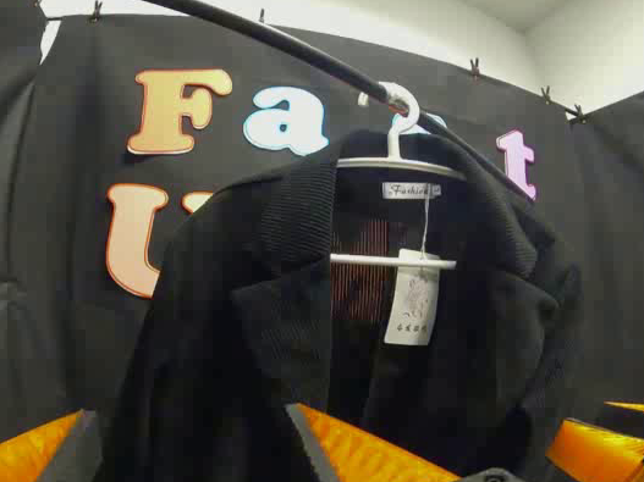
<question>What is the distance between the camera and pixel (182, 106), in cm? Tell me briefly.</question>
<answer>Pixel (182, 106) appears at a camera distance of 100 centimeters.</answer>
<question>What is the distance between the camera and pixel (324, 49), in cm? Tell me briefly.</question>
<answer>Pixel (324, 49) appears at a camera distance of 114 centimeters.</answer>
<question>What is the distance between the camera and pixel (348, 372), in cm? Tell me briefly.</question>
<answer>Pixel (348, 372) appears at a camera distance of 34 centimeters.</answer>
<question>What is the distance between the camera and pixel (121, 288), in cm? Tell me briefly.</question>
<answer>Pixel (121, 288) appears at a camera distance of 89 centimeters.</answer>
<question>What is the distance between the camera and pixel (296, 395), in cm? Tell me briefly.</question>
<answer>Pixel (296, 395) appears at a camera distance of 28 centimeters.</answer>
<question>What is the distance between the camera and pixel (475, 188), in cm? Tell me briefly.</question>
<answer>Pixel (475, 188) appears at a camera distance of 32 centimeters.</answer>
